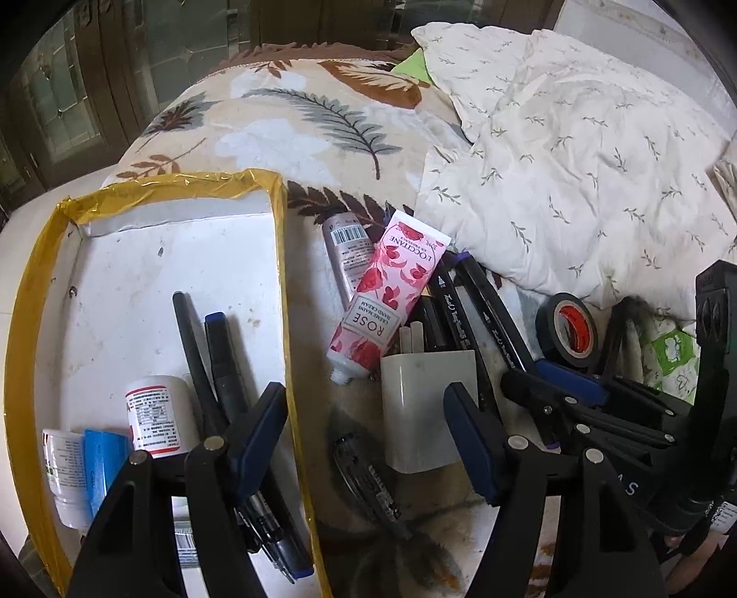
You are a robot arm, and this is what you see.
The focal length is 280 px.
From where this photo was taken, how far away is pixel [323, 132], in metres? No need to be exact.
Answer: roughly 0.23 m
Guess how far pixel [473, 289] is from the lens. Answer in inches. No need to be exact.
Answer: roughly 7 in
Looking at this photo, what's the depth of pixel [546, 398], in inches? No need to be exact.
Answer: roughly 5 in
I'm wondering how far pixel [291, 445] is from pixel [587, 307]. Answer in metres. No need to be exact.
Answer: roughly 0.26 m
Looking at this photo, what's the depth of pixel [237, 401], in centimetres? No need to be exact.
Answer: roughly 12 cm
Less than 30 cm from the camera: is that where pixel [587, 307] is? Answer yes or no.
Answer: yes
